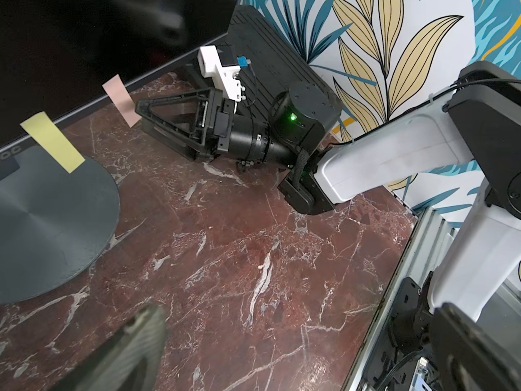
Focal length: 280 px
(1) In the left-right direction, how far is the yellow sticky note at <39, 125> from the fingers?
Solution: 231 mm to the left
(2) In the left-right direction, how far is the pink sticky note at <114, 87> from the fingers?
Solution: 198 mm to the left
(3) Tell me the distance between the camera and the pink sticky note at <114, 87>.
Solution: 301 mm
(4) Along the approach direction, how far is the yellow sticky note at <39, 125> past the fingertips?
Solution: 172 mm
(5) Please tell me if, in the camera image, the end effector must shift up or down to be aimed at the pink sticky note at <114, 87>.
Solution: Up
